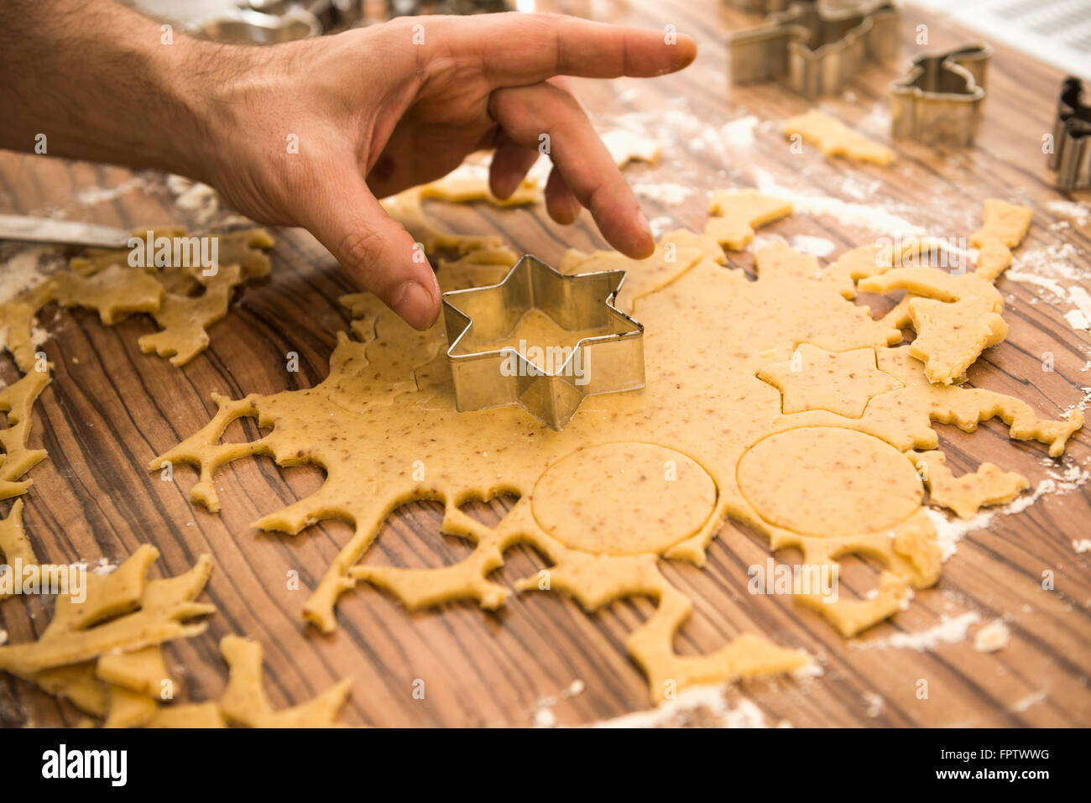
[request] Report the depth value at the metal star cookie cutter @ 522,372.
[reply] approximately 492 mm
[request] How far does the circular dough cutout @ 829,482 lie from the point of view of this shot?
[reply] approximately 464 mm
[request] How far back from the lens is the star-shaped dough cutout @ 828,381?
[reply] approximately 499 mm
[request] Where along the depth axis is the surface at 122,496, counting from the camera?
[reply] approximately 491 mm
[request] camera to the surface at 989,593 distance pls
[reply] approximately 436 mm
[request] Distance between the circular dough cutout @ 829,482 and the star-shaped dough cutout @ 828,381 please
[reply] approximately 48 mm
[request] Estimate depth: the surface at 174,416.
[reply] approximately 523 mm
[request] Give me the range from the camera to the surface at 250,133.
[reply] approximately 511 mm
